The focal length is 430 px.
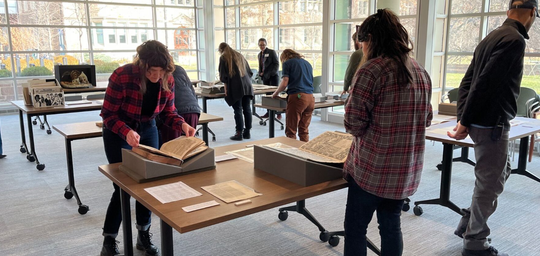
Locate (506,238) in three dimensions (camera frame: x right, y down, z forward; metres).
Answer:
(1.69, 0.79, 3.05)

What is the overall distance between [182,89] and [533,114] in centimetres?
402

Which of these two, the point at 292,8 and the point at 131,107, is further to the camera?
the point at 292,8

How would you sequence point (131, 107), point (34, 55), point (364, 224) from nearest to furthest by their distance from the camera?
point (364, 224), point (131, 107), point (34, 55)

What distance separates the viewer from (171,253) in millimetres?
1876

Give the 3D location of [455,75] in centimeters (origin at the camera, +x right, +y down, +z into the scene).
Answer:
(279, -78, 644)

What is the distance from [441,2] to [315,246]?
476cm

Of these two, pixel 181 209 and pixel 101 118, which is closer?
pixel 181 209

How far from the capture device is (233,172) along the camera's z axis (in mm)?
2246

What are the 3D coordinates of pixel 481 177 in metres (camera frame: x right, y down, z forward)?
(1.29, 0.30, 2.62)

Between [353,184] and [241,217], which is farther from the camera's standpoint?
[241,217]

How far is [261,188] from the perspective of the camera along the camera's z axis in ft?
6.52

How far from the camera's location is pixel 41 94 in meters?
4.57

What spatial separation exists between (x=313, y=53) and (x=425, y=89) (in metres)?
6.93

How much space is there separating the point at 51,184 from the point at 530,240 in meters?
4.32

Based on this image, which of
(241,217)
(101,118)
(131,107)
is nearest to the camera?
(131,107)

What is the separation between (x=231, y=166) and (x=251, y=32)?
8365mm

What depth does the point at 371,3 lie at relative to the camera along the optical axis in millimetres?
7061

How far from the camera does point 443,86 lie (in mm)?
6609

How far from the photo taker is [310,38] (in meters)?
8.69

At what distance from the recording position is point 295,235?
3.14 m

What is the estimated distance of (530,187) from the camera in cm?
416

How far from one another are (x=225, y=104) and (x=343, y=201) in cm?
683
